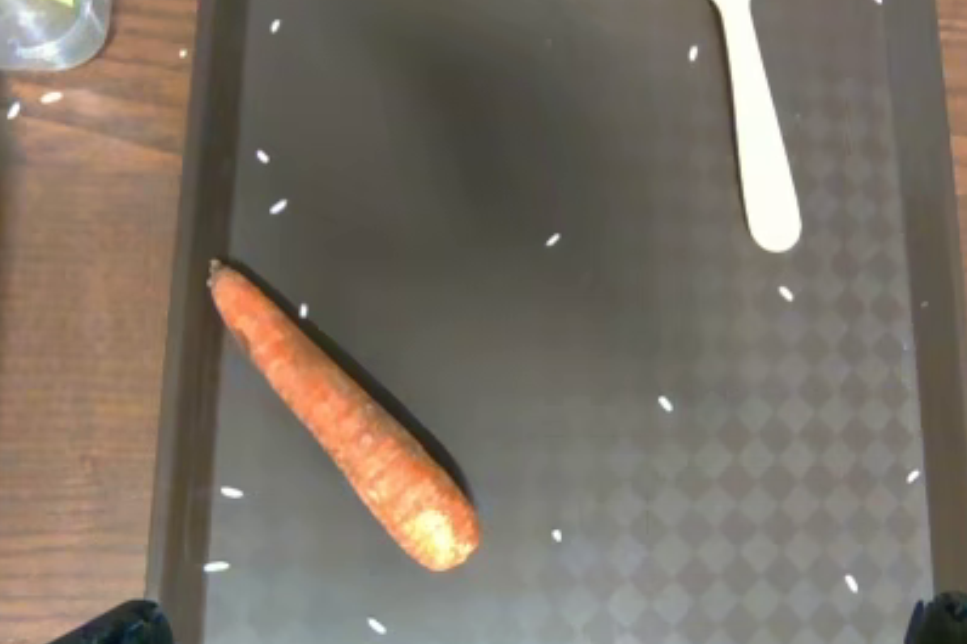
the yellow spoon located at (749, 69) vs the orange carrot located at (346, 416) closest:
The orange carrot.
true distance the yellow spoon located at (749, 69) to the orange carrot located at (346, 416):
8.5 inches.
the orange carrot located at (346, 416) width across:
0.8 inches.
